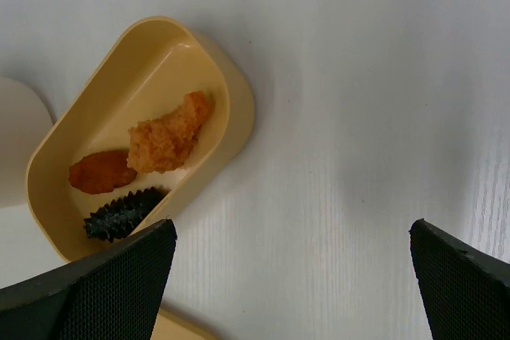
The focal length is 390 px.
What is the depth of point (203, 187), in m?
0.28
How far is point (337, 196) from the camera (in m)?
0.26
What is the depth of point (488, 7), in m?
0.22
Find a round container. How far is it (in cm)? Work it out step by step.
Location: (14, 116)
Edge pixels: (15, 204), (16, 81)
Apparent span = sqrt((16 - 15)^2 + (204 - 81)^2) = 123 px
True span ≈ 10.2 cm
Distance = focal length * true span / apparent span = 390 * 10.2 / 123 = 32.3 cm
